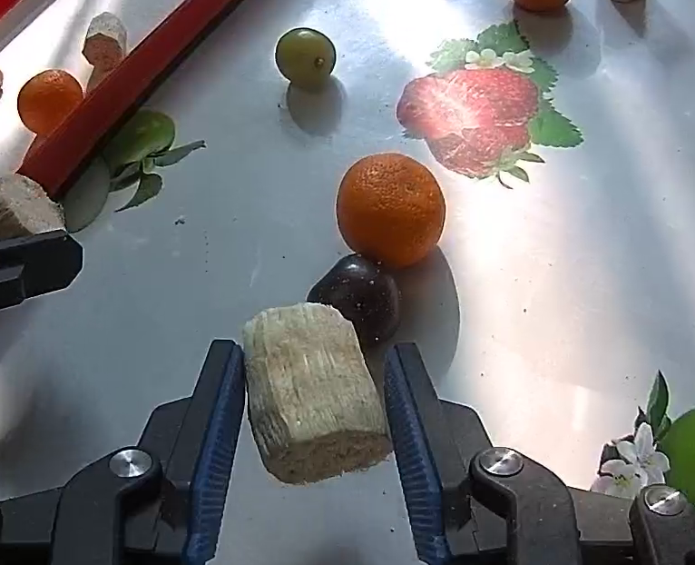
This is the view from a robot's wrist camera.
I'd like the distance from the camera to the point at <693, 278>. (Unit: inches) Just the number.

6.3

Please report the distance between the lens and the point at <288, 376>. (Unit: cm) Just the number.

11.3

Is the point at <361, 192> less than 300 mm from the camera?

yep

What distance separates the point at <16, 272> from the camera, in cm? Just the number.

13.8

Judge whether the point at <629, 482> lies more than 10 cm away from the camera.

yep

